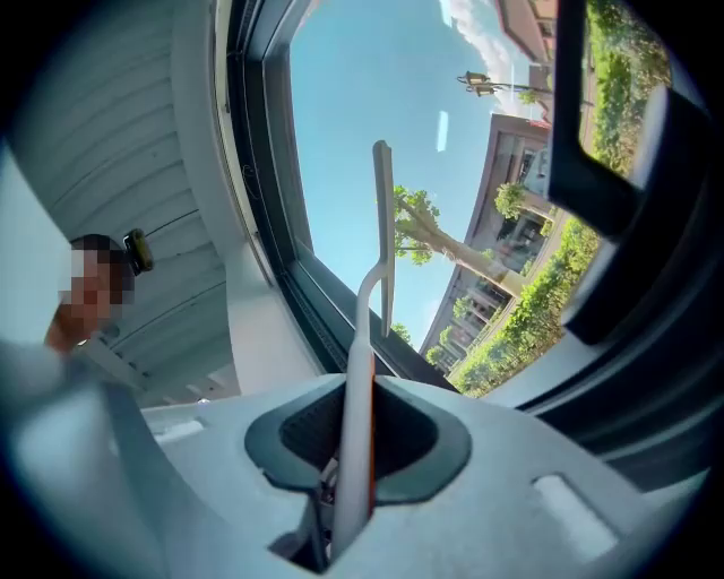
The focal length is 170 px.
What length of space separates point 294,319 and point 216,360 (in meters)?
1.987

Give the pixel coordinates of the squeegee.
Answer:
[365,339]

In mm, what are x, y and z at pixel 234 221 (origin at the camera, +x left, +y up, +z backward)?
(875, 481, -942)

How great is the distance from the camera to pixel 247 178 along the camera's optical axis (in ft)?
1.271

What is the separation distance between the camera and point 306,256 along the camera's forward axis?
745mm

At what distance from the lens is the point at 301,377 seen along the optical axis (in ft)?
1.287

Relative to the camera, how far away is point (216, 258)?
1.197 metres

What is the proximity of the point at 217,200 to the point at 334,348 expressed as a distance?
124.9cm

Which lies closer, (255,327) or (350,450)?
(350,450)

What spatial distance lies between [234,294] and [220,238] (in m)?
0.772

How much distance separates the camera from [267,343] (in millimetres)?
464

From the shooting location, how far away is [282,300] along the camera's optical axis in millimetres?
600

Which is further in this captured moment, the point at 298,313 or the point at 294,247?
the point at 294,247

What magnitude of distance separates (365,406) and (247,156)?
0.616 metres

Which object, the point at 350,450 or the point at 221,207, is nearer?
the point at 350,450

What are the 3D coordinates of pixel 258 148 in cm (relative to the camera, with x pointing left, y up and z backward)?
(30.2, 41.1, -35.5)

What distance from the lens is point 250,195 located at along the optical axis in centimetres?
42.6

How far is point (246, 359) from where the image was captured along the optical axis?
423 millimetres
